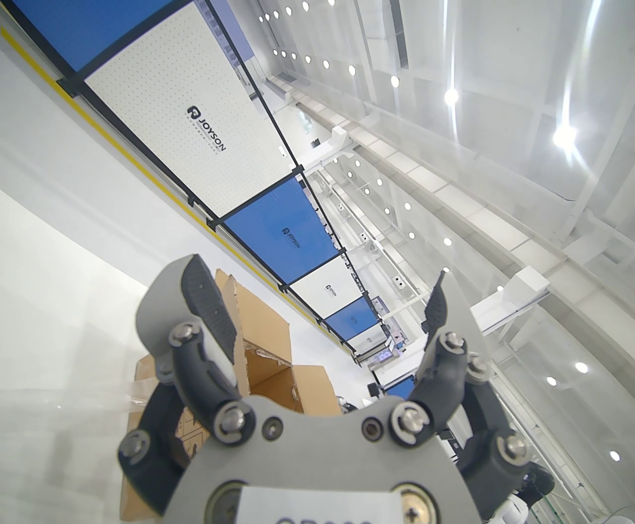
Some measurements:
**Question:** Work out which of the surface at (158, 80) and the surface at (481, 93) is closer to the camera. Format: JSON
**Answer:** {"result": "surface at (158, 80)"}

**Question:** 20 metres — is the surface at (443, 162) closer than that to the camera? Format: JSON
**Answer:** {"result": true}

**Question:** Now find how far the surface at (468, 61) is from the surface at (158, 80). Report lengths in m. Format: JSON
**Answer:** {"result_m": 8.06}

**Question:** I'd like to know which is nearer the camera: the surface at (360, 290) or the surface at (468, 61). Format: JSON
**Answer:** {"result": "surface at (360, 290)"}

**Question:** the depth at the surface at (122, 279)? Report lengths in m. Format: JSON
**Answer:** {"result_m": 0.48}

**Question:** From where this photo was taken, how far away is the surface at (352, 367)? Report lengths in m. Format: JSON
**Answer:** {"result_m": 5.35}

